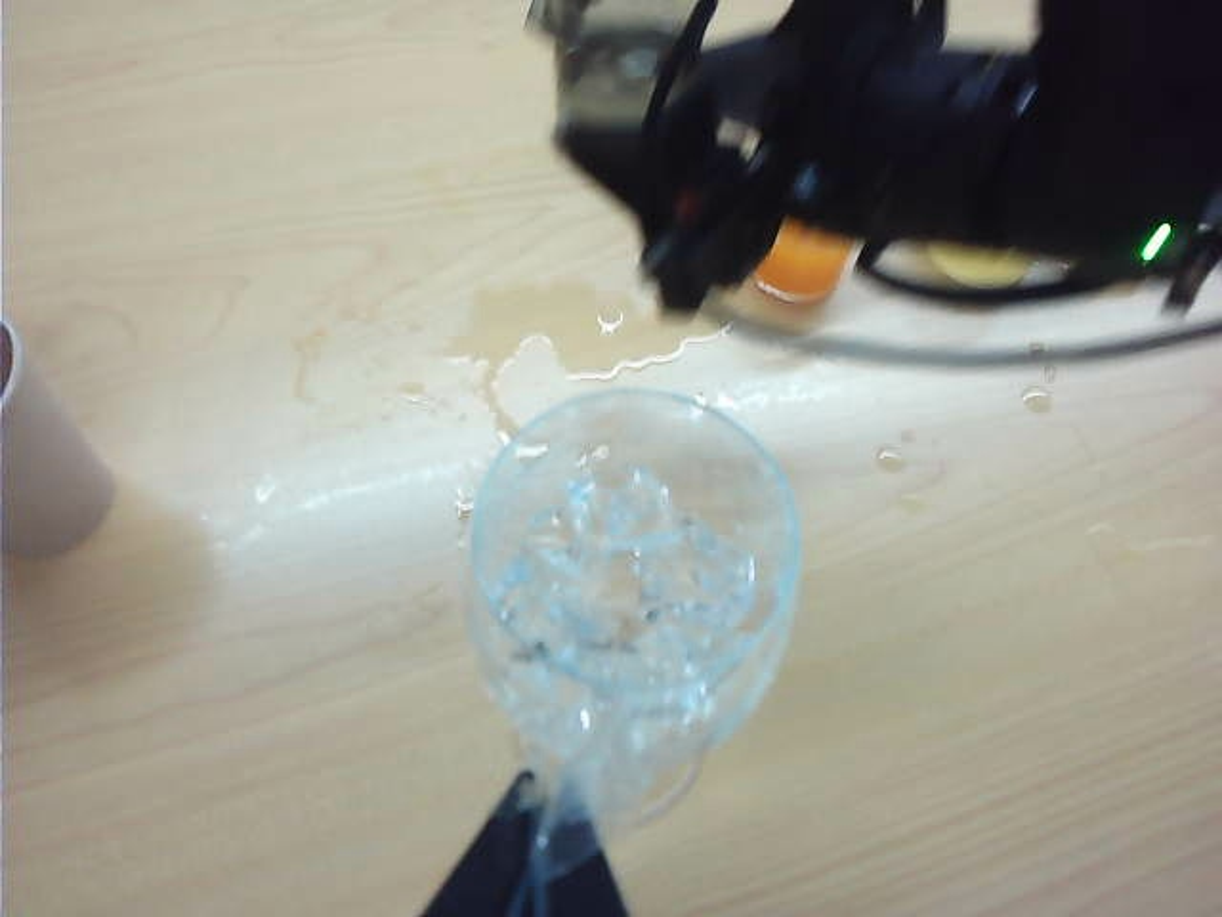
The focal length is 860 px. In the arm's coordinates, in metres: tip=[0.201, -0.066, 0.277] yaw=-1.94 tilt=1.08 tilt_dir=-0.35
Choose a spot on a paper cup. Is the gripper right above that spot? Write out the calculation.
Paper cup: at (58, 486)
Going straight down, the gripper lands: below the image
Error right in the image ≈ -0.222 m
Error up in the image ≈ 0.152 m
Image right, in the arm's axes = (cos(yaw), sin(yaw)) = (cos(-1.94), sin(-1.94)) = (-0.361, -0.933)
Image up, in the arm's axes = (-sin(yaw), cos(yaw)) = (0.933, -0.361)
Move = error right × image right + error up × image up = -0.222 × (-0.361, -0.933) + 0.152 × (0.933, -0.361) = (0.222, 0.152) m
New position = tip + move = (0.201, -0.066) + (0.222, 0.152) = (0.423, 0.086) m
Length of the move = √(0.222² + 0.152²) = 0.269 m
Lined up (within 0.02 m)? 0.269 ≥ 0.02, so no
